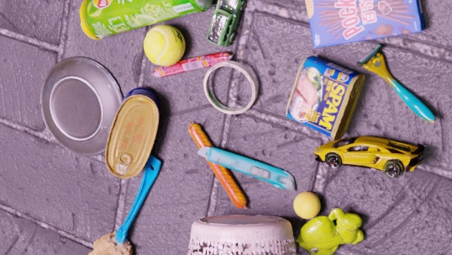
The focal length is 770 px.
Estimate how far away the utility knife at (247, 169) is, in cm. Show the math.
Edges: (199, 148), (295, 184)
Real size parallel to the image plane ≈ 16.0 cm
Apparent size = √((295 − 199)² + (184 − 148)²) = 103 px
Depth = focal length × real size ÷ apparent size = 770 × 16.0 ÷ 103 = 119.6 cm
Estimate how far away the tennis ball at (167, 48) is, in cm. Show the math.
Edges: (143, 44), (186, 44)
Real size parallel to the image plane ≈ 6.8 cm
Apparent size = 186 − 143 = 43 px
Depth = focal length × real size ÷ apparent size = 770 × 6.8 ÷ 43 = 121.8 cm
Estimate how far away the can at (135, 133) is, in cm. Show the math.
Edges: (148, 89), (119, 178)
Real size parallel to the image plane ≈ 15.3 cm
Apparent size = √((148 − 119)² + (178 − 89)²) = 94 px
Depth = focal length × real size ÷ apparent size = 770 × 15.3 ÷ 94 = 125.3 cm
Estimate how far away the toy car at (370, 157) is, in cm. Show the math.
Edges: (317, 147), (420, 163)
Real size parallel to the image plane ≈ 14.7 cm
Apparent size = √((420 − 317)² + (163 − 147)²) = 104 px
Depth = focal length × real size ÷ apparent size = 770 × 14.7 ÷ 104 = 108.8 cm
